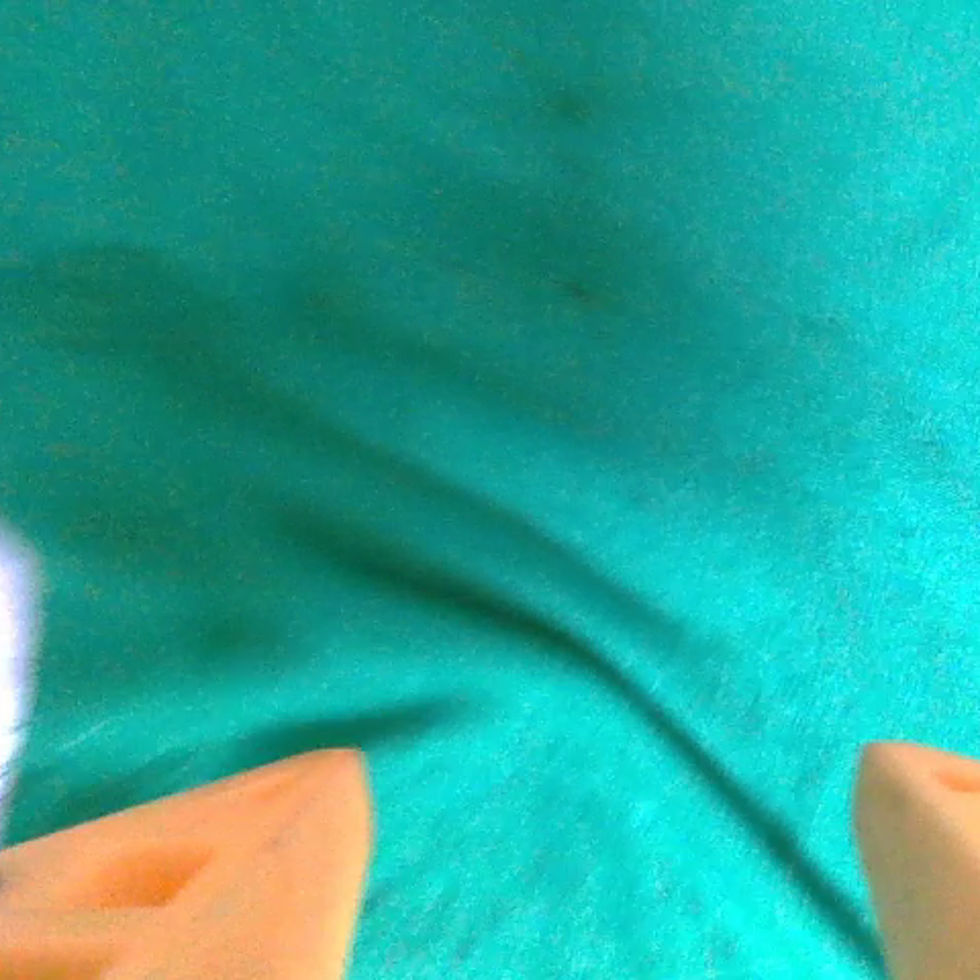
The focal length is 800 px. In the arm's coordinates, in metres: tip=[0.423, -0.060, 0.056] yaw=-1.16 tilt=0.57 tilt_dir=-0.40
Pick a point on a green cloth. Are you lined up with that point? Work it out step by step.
Green cloth: pixel (605, 413)
Spot straight below the gripper: (508, 686)
Error right in the picture ≈ 0.017 m
Error up in the picture ≈ 0.044 m
Picture right, in the arm's axes = (cos(yaw), sin(yaw)) = (cos(-1.16), sin(-1.16)) = (0.399, -0.917)
Picture up, in the arm's axes = (-sin(yaw), cos(yaw)) = (0.917, 0.399)
Move = error right × picture right + error up × picture up = 0.017 × (0.399, -0.917) + 0.044 × (0.917, 0.399) = (0.047, 0.002) m
New position = tip + move = (0.423, -0.060) + (0.047, 0.002) = (0.470, -0.058) m
Length of the move = √(0.047² + 0.002²) = 0.047 m
Lined up (within 0.02 m)? 0.047 ≥ 0.02, so no
